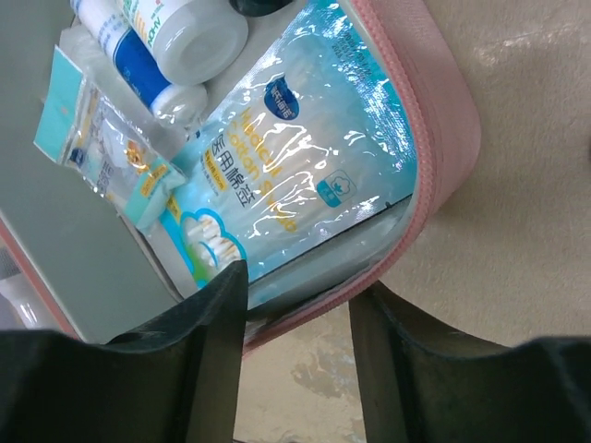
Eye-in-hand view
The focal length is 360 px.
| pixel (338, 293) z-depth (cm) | 11.3 |
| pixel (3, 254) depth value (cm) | 36.2 |
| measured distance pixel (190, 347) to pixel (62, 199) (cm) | 23.5 |
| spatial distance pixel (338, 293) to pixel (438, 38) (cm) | 10.1 |
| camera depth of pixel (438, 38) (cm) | 13.3 |
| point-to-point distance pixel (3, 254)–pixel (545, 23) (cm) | 46.5 |
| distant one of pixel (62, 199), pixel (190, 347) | pixel (62, 199) |
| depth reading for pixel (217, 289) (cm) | 11.0 |
